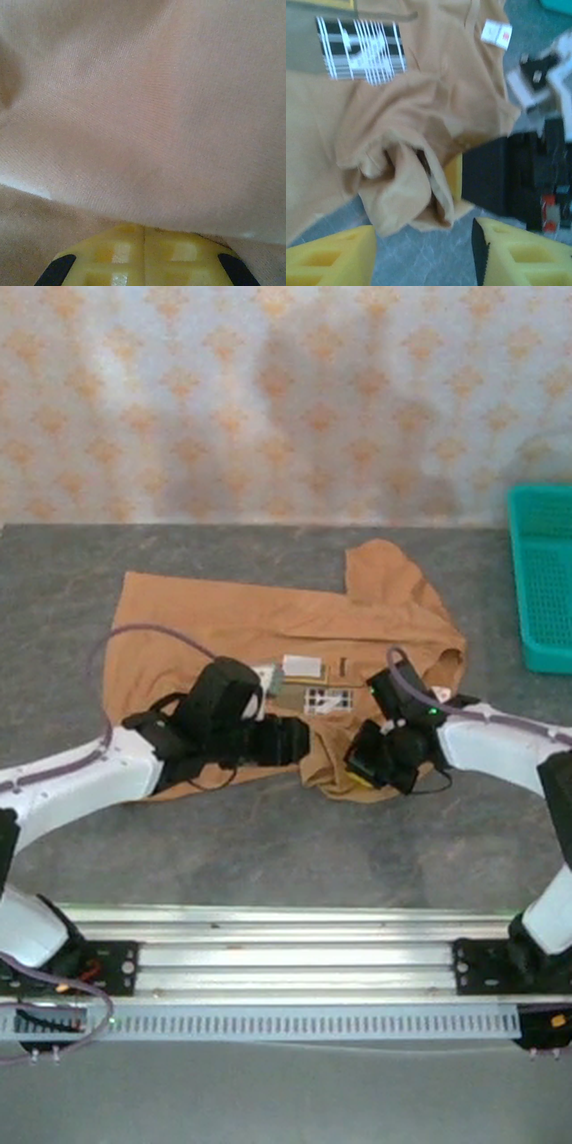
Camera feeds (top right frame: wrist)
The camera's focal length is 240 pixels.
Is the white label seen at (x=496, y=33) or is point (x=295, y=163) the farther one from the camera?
The white label seen at (x=496, y=33).

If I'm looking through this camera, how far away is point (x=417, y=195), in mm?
162 millimeters.

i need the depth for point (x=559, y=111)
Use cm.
17.3 centimeters.

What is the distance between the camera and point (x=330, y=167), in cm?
17.1 centimeters.

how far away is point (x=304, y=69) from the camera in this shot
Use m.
0.168 meters.

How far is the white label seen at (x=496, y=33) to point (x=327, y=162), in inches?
9.7 inches.

